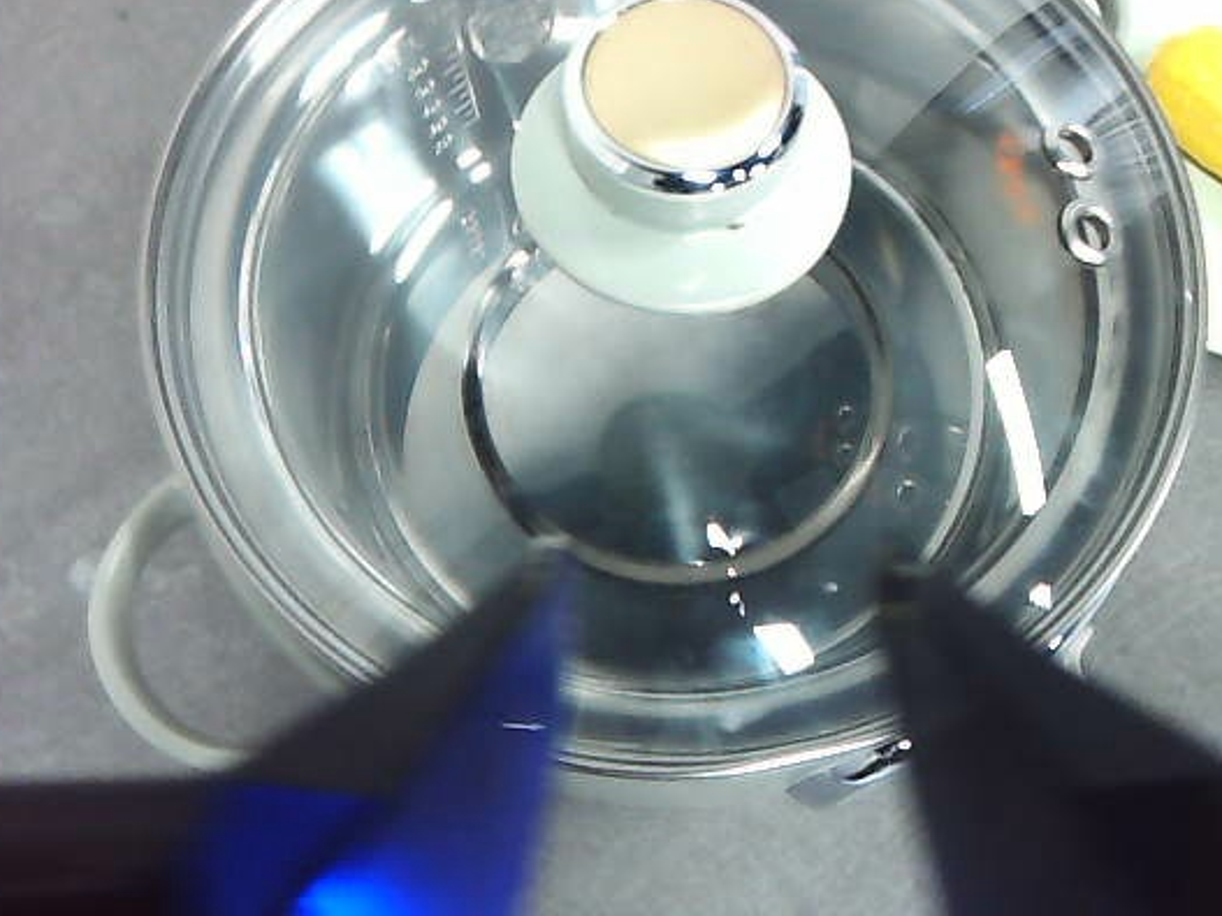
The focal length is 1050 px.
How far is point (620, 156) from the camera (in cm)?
19.4
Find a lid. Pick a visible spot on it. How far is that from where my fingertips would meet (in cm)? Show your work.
Where the fingertips would meet: at (724, 573), depth ≈ 13.3 cm
Lid: at (1007, 267), depth ≈ 29.6 cm
Forward = object depth - fingertip depth = 29.6 - 13.3 = 16.3 cm
Right of the fingertips ≈ 7.9 cm
Down from the fingertips ≈ -5.3 cm
Total distance = √(forward² + right² + down²) = √(16.3² + 7.9² + (-5.3)²) = 18.9 cm
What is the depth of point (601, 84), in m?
0.199
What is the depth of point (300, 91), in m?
0.271
